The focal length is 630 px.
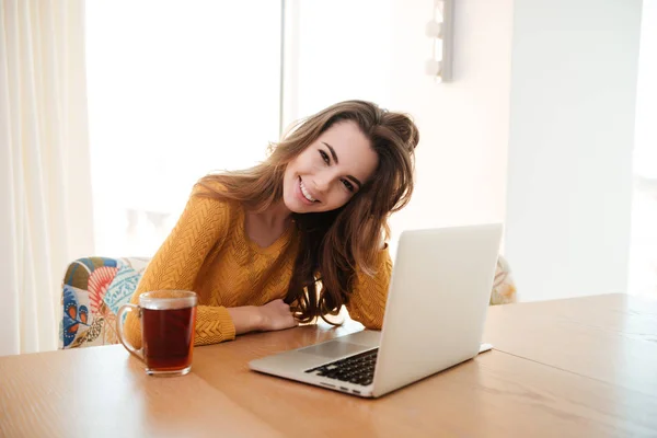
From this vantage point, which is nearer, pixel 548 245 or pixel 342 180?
pixel 342 180

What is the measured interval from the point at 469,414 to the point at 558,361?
33 cm

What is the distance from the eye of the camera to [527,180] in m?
2.50

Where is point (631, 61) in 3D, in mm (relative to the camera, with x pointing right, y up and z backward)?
(1291, 670, -2699)

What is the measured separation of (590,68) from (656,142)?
1.45ft

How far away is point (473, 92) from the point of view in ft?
8.43

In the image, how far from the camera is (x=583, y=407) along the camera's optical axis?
2.56 ft

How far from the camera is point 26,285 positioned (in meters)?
2.36

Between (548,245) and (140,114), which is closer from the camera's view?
(548,245)

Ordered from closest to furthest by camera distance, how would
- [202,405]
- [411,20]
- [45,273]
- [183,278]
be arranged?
[202,405] → [183,278] → [45,273] → [411,20]

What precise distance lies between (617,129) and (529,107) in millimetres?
508

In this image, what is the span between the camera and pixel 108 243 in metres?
2.96

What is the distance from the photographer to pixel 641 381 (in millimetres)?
909

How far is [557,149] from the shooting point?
2.57m

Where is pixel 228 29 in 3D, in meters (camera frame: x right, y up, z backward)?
(-0.54, 1.02, -3.40)

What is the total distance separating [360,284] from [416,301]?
0.64 metres

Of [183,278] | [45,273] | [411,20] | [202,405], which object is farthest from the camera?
[411,20]

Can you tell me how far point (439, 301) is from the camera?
876mm

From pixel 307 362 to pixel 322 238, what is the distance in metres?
0.65

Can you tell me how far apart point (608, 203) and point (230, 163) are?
6.22ft

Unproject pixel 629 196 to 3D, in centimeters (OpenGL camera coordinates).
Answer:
(131, 10, -276)

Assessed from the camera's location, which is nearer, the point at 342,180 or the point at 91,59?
the point at 342,180

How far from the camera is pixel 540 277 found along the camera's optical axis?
259cm
